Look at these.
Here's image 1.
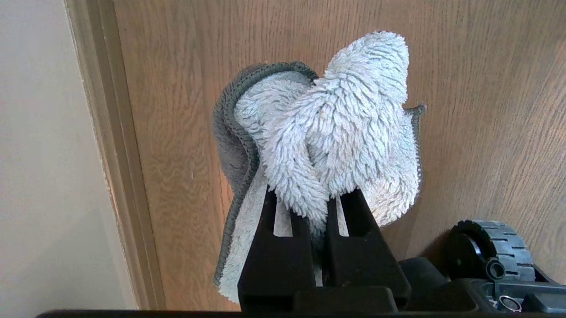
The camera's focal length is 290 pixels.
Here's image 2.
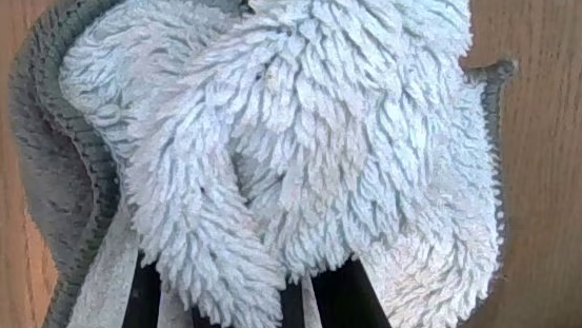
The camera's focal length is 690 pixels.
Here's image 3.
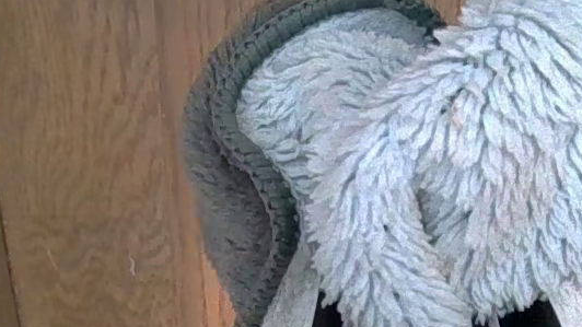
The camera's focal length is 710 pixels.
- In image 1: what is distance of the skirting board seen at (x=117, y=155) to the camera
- approximately 0.412 metres
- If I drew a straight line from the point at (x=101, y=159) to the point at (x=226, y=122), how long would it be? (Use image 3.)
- approximately 0.363 metres
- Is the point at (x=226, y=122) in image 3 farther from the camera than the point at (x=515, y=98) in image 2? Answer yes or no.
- no
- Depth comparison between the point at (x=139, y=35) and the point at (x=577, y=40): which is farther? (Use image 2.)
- the point at (x=577, y=40)
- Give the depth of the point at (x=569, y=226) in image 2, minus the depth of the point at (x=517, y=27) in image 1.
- 0.136 metres
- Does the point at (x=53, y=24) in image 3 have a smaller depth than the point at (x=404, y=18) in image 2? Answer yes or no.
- no
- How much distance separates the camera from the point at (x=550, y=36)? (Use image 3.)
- approximately 0.100 metres
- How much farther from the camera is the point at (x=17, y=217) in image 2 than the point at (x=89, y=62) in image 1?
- 0.106 metres
